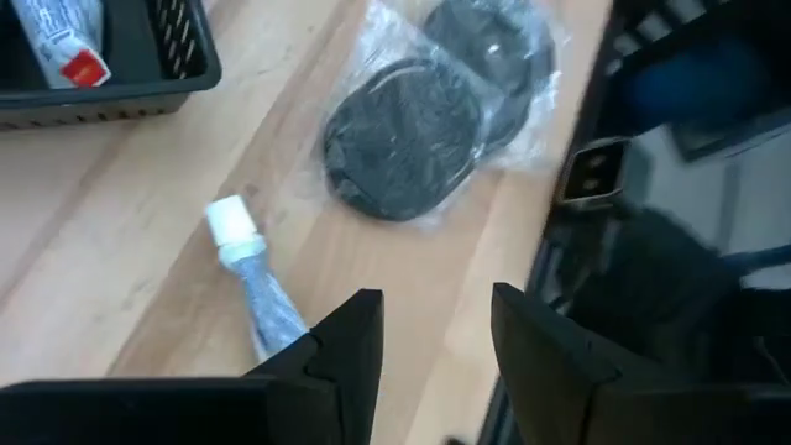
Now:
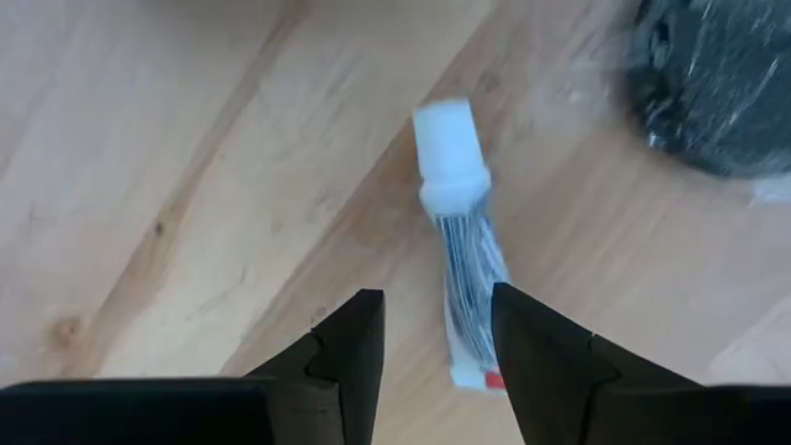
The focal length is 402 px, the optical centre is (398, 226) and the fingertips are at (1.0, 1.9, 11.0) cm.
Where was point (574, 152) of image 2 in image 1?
[316, 224]
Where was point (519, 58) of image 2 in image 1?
[268, 174]
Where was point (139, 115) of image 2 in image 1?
out of view
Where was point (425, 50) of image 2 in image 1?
[204, 176]
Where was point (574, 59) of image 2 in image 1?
[299, 171]
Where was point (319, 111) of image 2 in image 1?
[130, 224]
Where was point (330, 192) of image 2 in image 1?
[145, 279]
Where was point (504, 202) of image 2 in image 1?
[280, 262]
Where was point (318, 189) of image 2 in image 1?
[133, 280]
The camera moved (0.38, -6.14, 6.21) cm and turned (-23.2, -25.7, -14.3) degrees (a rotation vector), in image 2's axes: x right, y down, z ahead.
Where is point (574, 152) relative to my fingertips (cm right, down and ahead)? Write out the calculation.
Same point in image 1: (316, 224)
Lens distortion: small
With the camera's turn undone = (316, 224) rotated by (23.2, 25.7, 14.3) degrees = (527, 50)
Disparity in y = 50 - 152 = -102 px
Pixels from centre = 50 - 226 = -176 px
Depth = (focal length * move down - pixels from centre * move ahead) / disparity = (402 * (-6.14) - (-176) * 6.21) / (-102) = (-2468.28 - (-1092.96)) / (-102) = -1375.32 / (-102) = 13.5 cm
Right of the camera = (x - centre x) * depth / focal length = (574 - 398) * 13.5 / 402 = 5.9 cm
Down from the camera = (y - centre y) * depth / focal length = (152 - 226) * 13.5 / 402 = -2.5 cm
From the fingertips = (right, down, depth) - fingertips = (5.9, -2.5, 13.5) - (1.0, 1.9, 11.0) = (4.9, -4.4, 2.5) cm
If I closed now, would that point be between the fingertips? no
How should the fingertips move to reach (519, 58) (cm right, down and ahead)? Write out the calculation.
Same point in image 1: (268, 174)
Lens distortion: small
With the camera's turn undone = (268, 174) rotated by (23.2, 25.7, 14.3) degrees = (490, -19)
Disparity in y = -19 - 58 = -77 px
Pixels from centre = -19 - 226 = -245 px
Depth = (focal length * move down - pixels from centre * move ahead) / disparity = (402 * (-6.14) - (-245) * 6.21) / (-77) = (-2468.28 - (-1521.45)) / (-77) = -946.83 / (-77) = 12.3 cm
Right of the camera = (x - centre x) * depth / focal length = (519 - 398) * 12.3 / 402 = 3.7 cm
Down from the camera = (y - centre y) * depth / focal length = (58 - 226) * 12.3 / 402 = -5.1 cm
From the fingertips = (right, down, depth) - fingertips = (3.7, -5.1, 12.3) - (1.0, 1.9, 11.0) = (2.7, -7.0, 1.3) cm
If I closed now, would that point be between the fingertips? no
